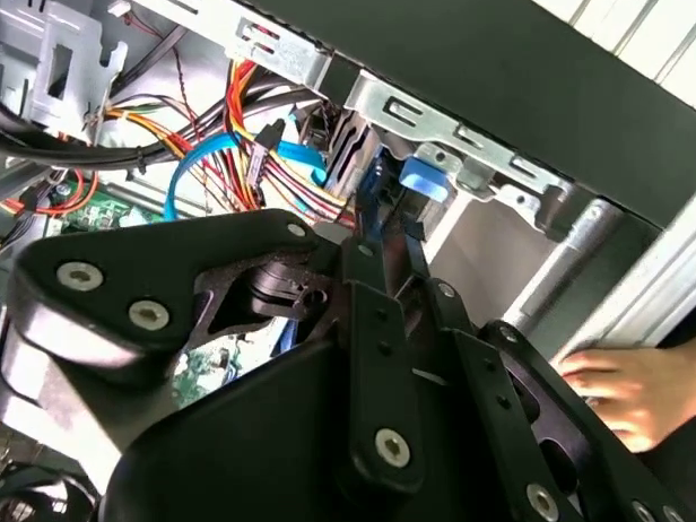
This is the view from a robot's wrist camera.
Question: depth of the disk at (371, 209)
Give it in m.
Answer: The disk at (371, 209) sits about 0.153 meters away.

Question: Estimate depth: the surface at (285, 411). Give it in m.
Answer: Approximately 0.070 meters.

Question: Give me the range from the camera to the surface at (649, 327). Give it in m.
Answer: It's 0.414 meters away.

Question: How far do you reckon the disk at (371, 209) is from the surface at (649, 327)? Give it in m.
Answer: It's about 0.386 meters.

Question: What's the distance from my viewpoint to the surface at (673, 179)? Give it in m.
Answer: 0.149 meters or so.

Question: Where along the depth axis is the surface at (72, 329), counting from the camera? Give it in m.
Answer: 0.063 meters, roughly.

